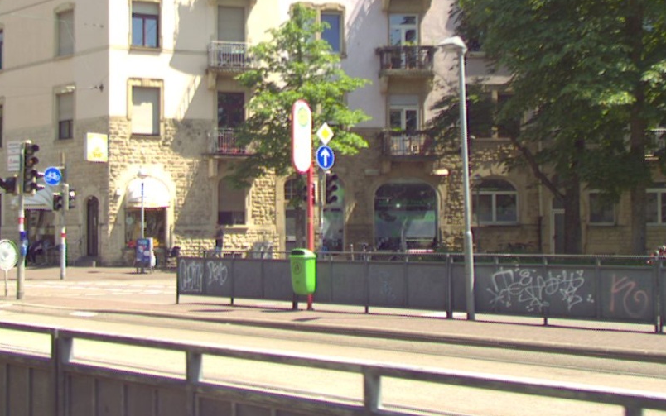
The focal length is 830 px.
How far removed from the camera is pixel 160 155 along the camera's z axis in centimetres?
3275

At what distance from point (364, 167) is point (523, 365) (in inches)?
1018

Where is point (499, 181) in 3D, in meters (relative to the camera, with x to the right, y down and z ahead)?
(6.88, -1.11, 36.42)

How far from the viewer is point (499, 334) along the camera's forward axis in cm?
1231

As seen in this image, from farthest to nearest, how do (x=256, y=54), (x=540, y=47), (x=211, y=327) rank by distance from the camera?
(x=256, y=54), (x=540, y=47), (x=211, y=327)

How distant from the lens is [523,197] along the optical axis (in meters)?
36.4

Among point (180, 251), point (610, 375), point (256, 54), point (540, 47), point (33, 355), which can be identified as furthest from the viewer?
point (180, 251)

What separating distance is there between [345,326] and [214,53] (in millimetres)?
22478

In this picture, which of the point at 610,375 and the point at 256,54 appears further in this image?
the point at 256,54

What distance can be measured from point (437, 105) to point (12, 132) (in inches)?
737

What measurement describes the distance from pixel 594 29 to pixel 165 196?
18299 mm

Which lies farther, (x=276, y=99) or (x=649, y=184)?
(x=276, y=99)

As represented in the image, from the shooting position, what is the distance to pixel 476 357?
10.6m

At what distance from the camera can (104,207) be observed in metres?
31.7

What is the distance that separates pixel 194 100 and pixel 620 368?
85.6 feet

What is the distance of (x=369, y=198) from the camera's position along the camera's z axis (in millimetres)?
35700

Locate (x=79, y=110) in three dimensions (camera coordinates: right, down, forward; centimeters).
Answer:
(-1033, -389, 3268)

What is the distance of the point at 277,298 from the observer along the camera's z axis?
1457 cm

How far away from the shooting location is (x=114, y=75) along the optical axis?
32.0m

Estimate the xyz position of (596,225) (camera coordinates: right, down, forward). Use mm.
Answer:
(10999, 714, 37289)

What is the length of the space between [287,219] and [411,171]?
565 cm

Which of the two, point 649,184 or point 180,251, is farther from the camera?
point 180,251

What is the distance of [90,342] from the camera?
478 inches
